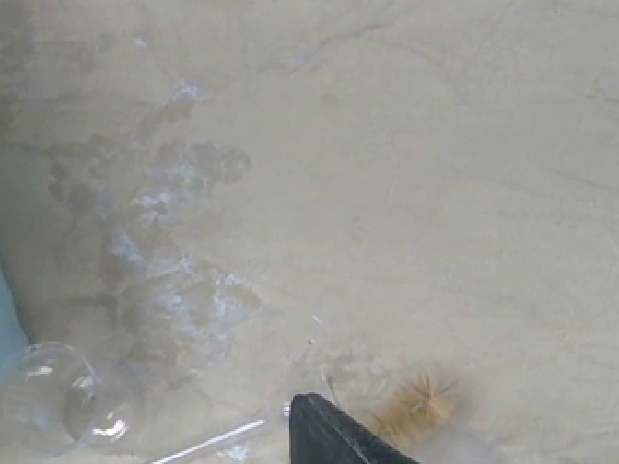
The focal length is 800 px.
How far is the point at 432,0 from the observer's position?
48.2 centimetres

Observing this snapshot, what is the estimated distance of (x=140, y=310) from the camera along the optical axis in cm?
45.6

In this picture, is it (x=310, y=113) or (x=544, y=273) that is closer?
(x=544, y=273)

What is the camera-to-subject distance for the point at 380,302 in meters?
0.44

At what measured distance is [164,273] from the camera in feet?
1.51

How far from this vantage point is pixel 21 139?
1.631 ft

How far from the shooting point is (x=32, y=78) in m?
0.51

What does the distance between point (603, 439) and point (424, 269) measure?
0.12 m

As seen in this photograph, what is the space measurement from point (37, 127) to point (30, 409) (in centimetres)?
17.9

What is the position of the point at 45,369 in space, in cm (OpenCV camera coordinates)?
(-15.7, 8.1, 45.3)

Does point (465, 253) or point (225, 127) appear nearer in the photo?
point (465, 253)

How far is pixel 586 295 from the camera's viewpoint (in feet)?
1.40

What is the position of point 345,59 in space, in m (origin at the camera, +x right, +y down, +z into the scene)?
(0.017, -0.096, 0.479)

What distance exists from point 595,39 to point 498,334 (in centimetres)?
16.2

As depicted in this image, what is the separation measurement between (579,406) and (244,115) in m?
0.24

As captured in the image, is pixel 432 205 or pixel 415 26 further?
pixel 415 26

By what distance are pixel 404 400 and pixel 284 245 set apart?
0.11m

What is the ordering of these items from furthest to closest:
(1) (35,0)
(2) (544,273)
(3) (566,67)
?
(1) (35,0) > (3) (566,67) > (2) (544,273)

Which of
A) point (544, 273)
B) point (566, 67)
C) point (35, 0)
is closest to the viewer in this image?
point (544, 273)

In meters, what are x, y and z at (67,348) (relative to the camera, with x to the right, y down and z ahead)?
(-0.143, 0.068, 0.455)

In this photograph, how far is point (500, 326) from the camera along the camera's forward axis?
428 mm

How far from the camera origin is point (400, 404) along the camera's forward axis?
40.7 centimetres

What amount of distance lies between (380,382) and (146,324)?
0.13 meters
